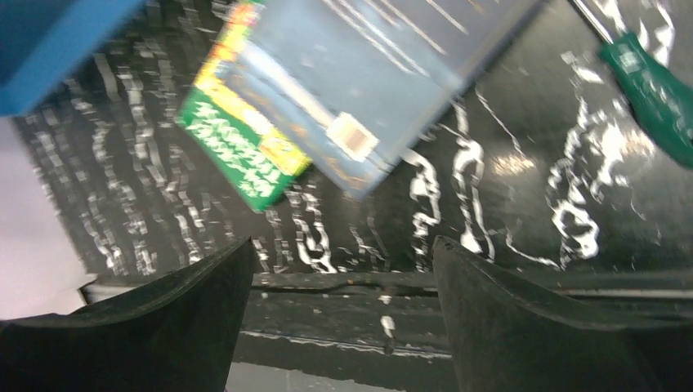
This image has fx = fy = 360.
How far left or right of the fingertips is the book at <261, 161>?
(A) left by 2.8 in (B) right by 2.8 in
A
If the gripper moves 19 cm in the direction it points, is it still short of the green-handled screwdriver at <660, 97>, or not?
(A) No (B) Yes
A
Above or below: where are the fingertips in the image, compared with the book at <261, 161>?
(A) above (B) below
B
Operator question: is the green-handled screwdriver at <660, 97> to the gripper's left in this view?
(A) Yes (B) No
B
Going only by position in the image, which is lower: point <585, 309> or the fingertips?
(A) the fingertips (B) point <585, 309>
B
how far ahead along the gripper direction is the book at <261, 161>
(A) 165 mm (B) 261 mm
A
